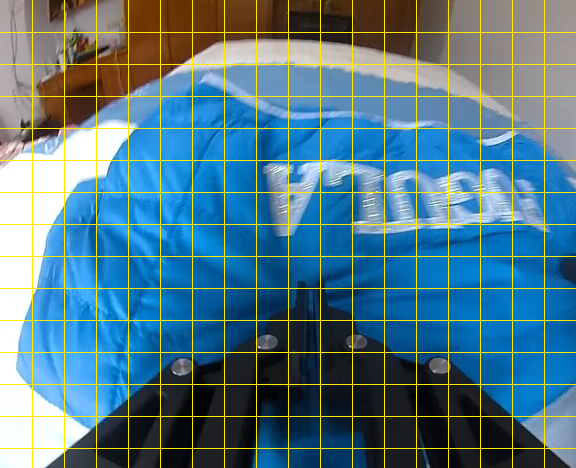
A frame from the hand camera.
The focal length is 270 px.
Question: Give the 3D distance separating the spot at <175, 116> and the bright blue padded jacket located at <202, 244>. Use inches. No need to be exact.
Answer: around 4 inches

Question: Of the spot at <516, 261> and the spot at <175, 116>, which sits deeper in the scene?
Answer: the spot at <175, 116>

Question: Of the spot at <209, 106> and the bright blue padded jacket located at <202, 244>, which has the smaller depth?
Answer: the bright blue padded jacket located at <202, 244>

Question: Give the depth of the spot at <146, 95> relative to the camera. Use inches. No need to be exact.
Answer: around 14 inches

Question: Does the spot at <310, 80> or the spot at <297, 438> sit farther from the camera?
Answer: the spot at <310, 80>

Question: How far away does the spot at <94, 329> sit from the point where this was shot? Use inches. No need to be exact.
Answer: around 3 inches

